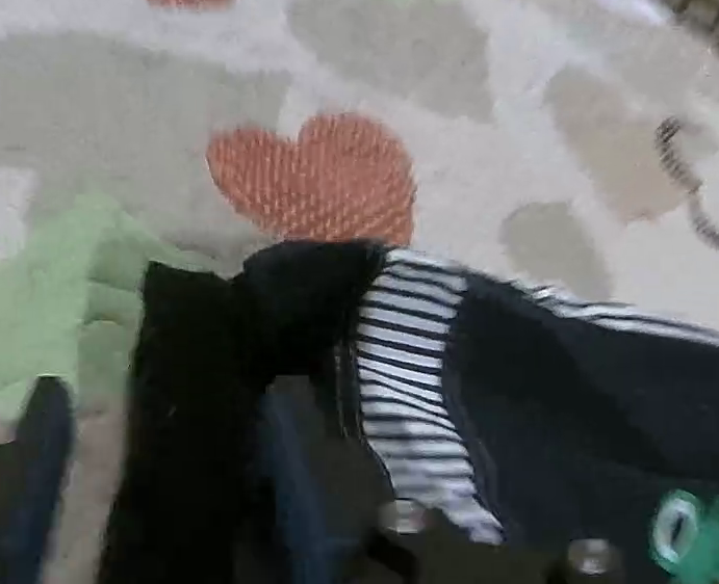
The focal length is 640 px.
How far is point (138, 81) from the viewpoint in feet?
0.797

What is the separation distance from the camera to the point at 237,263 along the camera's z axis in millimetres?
222

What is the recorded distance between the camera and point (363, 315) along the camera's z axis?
0.678ft

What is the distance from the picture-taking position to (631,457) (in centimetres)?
23.7

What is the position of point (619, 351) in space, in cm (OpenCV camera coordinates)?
(11.6, 2.7, 26.4)

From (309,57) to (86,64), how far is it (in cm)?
10.6

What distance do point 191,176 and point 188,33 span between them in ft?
0.274

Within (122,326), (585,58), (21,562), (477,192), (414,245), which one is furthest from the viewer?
(585,58)

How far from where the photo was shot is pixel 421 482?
198 millimetres

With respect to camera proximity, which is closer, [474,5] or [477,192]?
[477,192]

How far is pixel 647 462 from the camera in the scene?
239 mm

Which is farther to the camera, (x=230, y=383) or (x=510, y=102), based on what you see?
(x=510, y=102)

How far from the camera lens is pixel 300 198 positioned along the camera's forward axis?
0.815 ft

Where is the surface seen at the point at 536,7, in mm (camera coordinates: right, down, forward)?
(140, -197, 424)

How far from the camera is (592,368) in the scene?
245 mm

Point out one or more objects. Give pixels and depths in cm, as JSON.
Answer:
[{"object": "heart-patterned blanket", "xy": [177, 50], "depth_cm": 26.0}, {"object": "pants", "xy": [624, 382], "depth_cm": 25.6}]

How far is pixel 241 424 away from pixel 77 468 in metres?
0.050

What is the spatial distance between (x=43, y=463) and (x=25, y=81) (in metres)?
0.191
